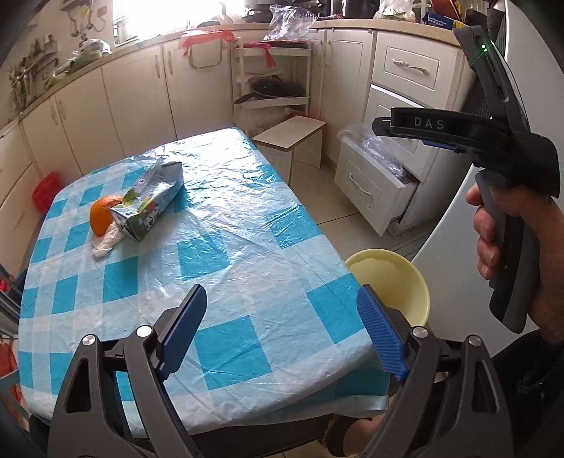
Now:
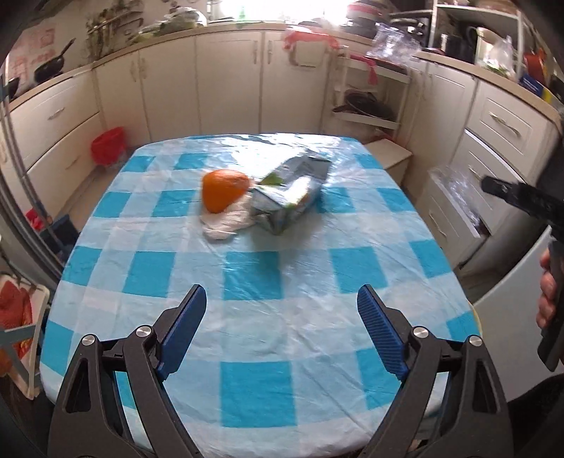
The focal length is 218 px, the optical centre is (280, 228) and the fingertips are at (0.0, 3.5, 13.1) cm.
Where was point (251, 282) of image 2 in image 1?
[118, 285]
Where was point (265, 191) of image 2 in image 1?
[121, 208]
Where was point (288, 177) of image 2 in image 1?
[143, 189]
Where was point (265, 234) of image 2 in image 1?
[132, 243]
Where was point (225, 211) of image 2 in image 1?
[106, 232]
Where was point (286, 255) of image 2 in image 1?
[144, 256]
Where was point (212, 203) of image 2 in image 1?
[97, 228]
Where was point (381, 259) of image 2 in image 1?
[227, 240]
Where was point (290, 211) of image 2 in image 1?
[138, 219]
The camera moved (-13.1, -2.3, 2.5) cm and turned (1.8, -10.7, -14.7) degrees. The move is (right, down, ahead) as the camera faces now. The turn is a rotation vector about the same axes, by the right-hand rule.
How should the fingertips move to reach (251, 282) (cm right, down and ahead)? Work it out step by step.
Same point in image 1: (118, 285)
Lens distortion: too large to triangulate
Depth by eye ≈ 19.8 cm
Right of the camera = (x - centre x) · depth / focal length = (251 - 280) · 19.8 / 218 = -2.6 cm
Down from the camera = (y - centre y) · depth / focal length = (282 - 228) · 19.8 / 218 = 4.9 cm
From the fingertips = (right, down, depth) - fingertips = (-2.6, 4.9, 19.8) - (0.0, 3.5, 13.1) = (-2.6, 1.4, 6.7) cm
Between the fingers? no
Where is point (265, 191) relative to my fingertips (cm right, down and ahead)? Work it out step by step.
Same point in image 1: (121, 208)
Lens distortion: too large to triangulate
Depth by eye ≈ 22.5 cm
Right of the camera ≈ -1.5 cm
Down from the camera ≈ -4.0 cm
From the fingertips = (right, down, depth) - fingertips = (-1.5, -4.0, 22.5) - (0.0, 3.5, 13.1) = (-1.5, -7.5, 9.4) cm
Between the fingers? no
